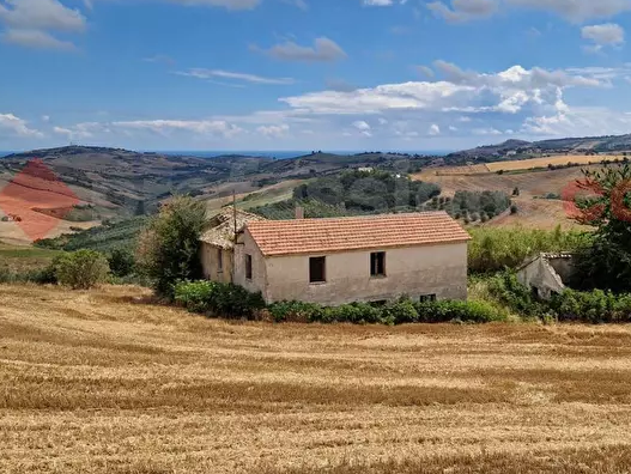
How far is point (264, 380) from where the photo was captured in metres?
15.5

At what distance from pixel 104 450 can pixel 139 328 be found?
1354cm

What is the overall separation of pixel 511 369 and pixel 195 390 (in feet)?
28.6

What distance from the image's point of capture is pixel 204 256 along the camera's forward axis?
32.4 meters

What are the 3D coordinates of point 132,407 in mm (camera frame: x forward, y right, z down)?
(12987, -3705, 3455)

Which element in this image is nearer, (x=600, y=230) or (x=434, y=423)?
(x=434, y=423)

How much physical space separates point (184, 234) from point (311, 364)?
1623cm

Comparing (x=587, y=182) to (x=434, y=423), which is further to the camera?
(x=587, y=182)

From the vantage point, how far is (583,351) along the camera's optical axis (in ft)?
65.5

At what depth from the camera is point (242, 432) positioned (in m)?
11.4

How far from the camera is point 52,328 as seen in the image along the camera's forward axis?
21701 millimetres

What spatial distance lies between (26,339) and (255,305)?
880 centimetres

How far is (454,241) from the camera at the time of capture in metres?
28.6

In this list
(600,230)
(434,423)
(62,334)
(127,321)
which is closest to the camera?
(434,423)

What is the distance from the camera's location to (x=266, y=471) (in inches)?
362

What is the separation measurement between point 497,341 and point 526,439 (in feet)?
36.3

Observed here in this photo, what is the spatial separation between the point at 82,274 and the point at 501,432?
27530 millimetres

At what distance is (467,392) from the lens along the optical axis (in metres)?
14.5

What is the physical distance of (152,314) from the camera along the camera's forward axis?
26.2 meters

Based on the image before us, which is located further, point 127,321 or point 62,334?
point 127,321

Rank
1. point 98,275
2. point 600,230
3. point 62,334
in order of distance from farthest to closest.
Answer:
point 98,275 > point 600,230 > point 62,334

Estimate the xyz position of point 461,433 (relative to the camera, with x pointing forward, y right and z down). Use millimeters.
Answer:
(11353, 2678, 3587)

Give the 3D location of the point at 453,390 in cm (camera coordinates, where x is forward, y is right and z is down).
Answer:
(1465, 327, 363)
